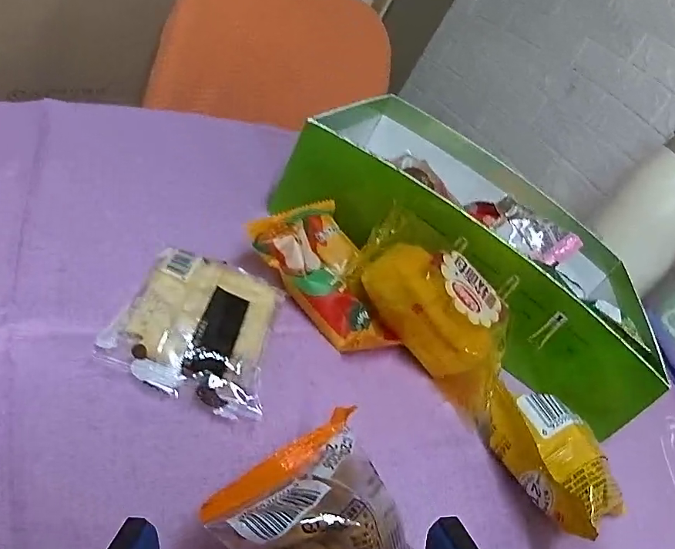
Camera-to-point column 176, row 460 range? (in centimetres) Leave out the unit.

14.8

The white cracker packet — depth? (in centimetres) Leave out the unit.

17.9

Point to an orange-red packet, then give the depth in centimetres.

column 322, row 276, 23.3 centimetres

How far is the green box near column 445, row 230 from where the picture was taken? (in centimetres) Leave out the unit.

26.5

